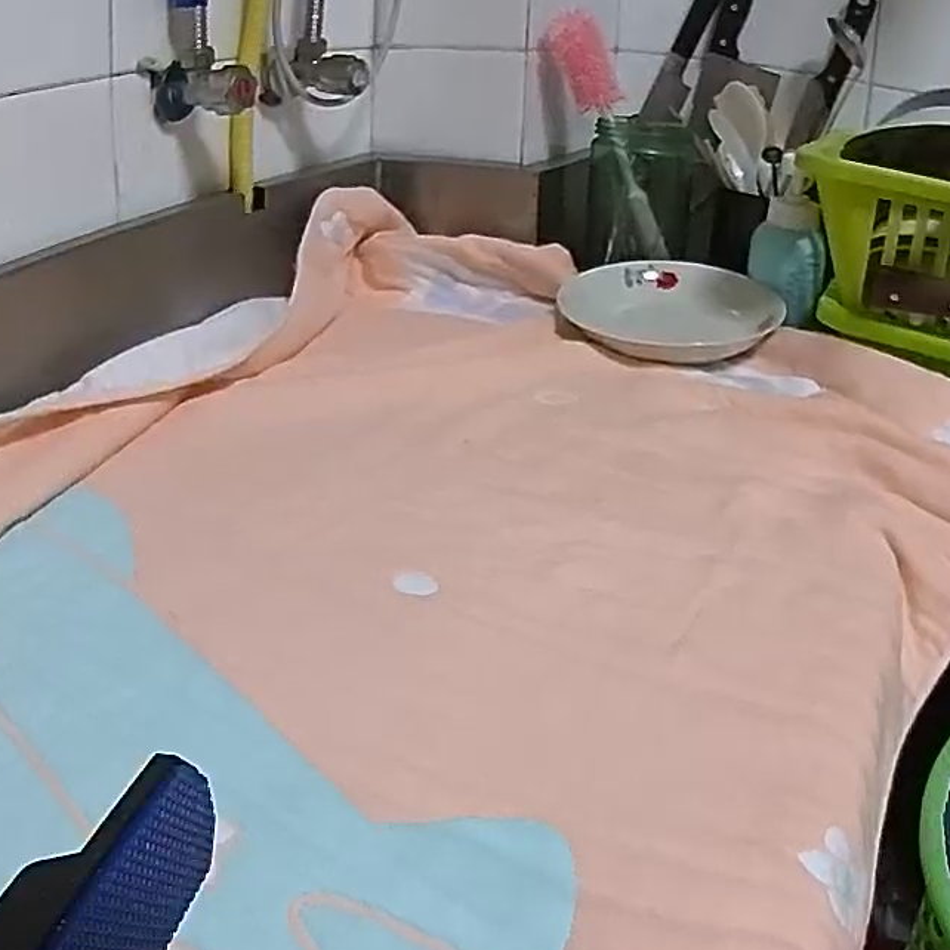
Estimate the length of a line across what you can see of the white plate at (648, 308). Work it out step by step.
Physical span ~ 17.8 cm
Edge pixels: (557, 299), (778, 324)
Span in the image = sqrt((778 - 557)**2 + (324 - 299)**2) = 222 px
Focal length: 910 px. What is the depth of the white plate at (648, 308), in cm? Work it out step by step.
Depth = focal length * physical span / span in the image = 910 * 17.8 / 222 = 73.0 cm
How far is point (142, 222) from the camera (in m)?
0.560
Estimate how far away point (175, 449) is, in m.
0.514
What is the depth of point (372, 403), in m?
0.586
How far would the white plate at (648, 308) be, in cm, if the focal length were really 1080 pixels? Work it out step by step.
Depth = focal length * physical span / span in the image = 1080 * 17.8 / 222 = 86.6 cm
